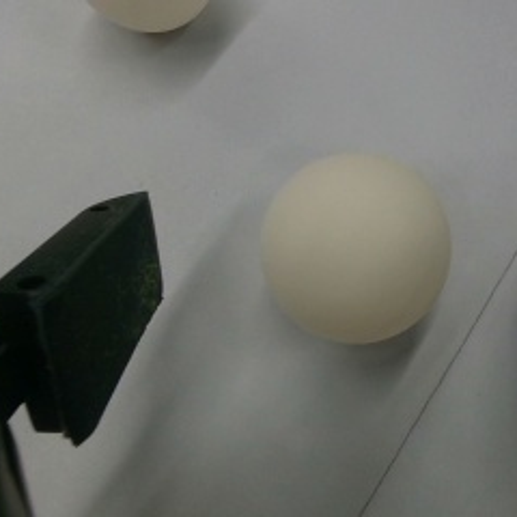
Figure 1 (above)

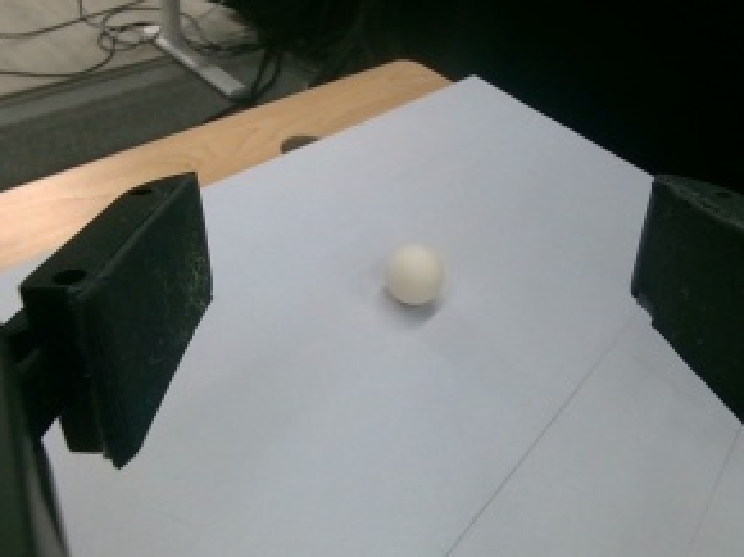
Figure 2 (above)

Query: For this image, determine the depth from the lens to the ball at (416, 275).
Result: Approximately 36.0 cm.
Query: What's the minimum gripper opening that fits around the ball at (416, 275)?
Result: Approximately 3.7 cm.
